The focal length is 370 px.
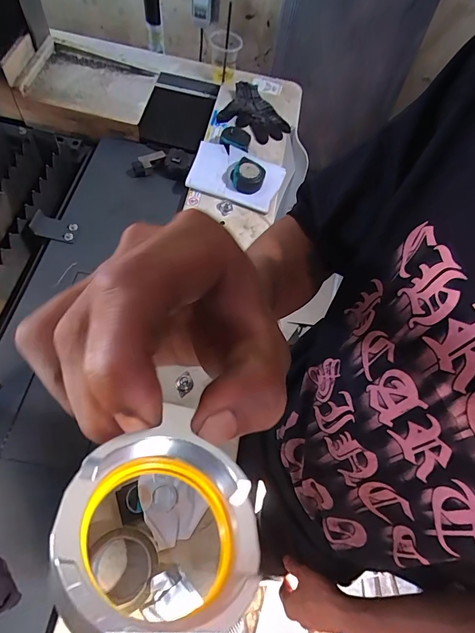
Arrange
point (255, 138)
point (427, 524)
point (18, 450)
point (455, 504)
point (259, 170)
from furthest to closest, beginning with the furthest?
point (255, 138)
point (259, 170)
point (18, 450)
point (427, 524)
point (455, 504)

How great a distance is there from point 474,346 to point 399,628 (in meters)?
0.346

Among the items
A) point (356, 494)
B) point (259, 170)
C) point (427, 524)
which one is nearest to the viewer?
point (427, 524)

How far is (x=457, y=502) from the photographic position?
26.1cm

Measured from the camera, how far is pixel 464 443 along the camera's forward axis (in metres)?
0.245

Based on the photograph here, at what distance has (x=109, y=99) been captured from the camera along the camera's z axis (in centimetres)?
93.1

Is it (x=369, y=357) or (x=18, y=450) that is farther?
(x=18, y=450)

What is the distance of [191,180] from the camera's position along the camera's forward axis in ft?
2.793

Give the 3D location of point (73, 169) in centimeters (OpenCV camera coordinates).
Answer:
(-42.3, -38.0, 94.5)

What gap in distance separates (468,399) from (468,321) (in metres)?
0.052

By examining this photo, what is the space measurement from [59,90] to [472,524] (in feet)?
3.676

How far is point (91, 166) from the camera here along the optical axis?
2.922 ft

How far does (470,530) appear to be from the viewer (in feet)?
0.803

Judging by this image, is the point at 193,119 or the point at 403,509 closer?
the point at 403,509

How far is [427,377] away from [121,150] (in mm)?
910

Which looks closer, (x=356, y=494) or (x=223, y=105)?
(x=356, y=494)

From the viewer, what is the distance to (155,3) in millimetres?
1435

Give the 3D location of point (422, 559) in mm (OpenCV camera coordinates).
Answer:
(151, 198, 299)

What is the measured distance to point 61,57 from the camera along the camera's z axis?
0.974 meters

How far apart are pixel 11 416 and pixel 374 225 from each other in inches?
25.93

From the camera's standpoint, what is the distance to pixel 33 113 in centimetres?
92.8

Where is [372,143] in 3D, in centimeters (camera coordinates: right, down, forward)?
(11.6, -14.7, 31.3)

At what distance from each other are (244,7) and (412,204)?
2107 mm
